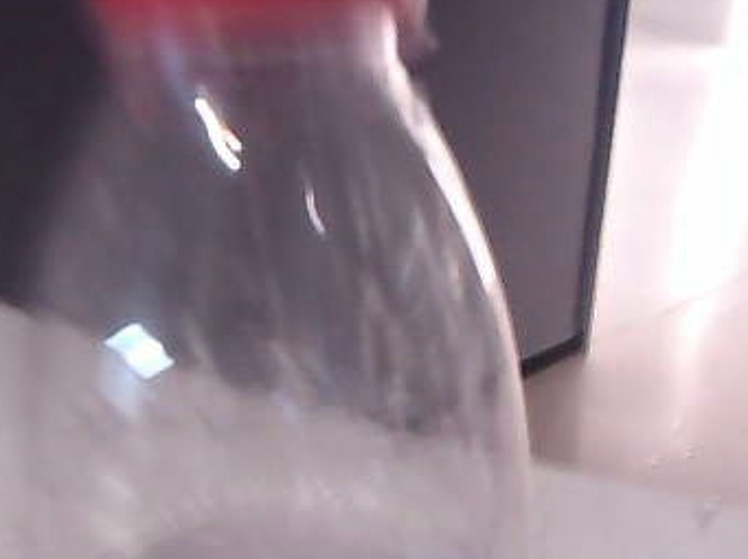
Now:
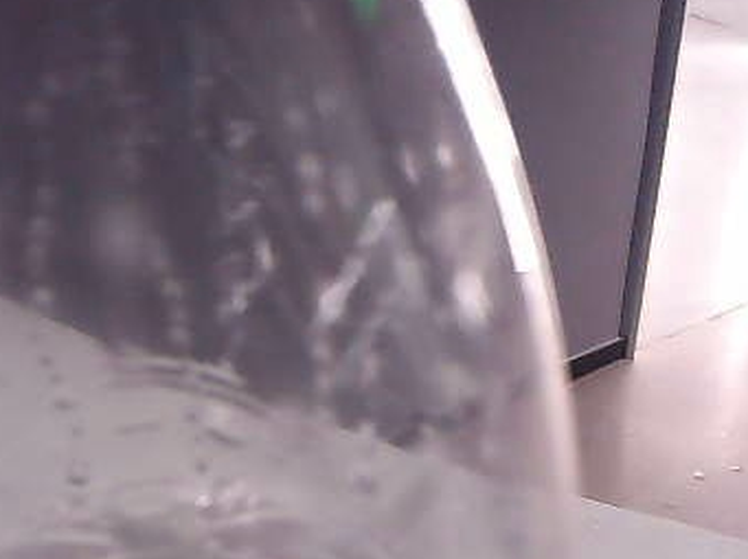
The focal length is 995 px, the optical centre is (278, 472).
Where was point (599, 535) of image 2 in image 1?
[553, 493]
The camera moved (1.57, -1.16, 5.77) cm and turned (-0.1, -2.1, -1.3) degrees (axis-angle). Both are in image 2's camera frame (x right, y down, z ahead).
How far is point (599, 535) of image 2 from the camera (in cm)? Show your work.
In image 1: (553, 493)
Lens distortion: small
With the camera's turn undone = (553, 493) rotated by (0.1, 2.1, 1.3) degrees = (592, 498)
Parallax in y = 498 - 535 = -37 px
Pixels from centre = 498 - 472 = 26 px
Depth = (focal length * move down - pixels from centre * move ahead) / parallax = (995 * (-1.16) - 26 * 5.77) / (-37) = (-1154.2 - 150.02) / (-37) = -1304.22 / (-37) = 35.2 cm
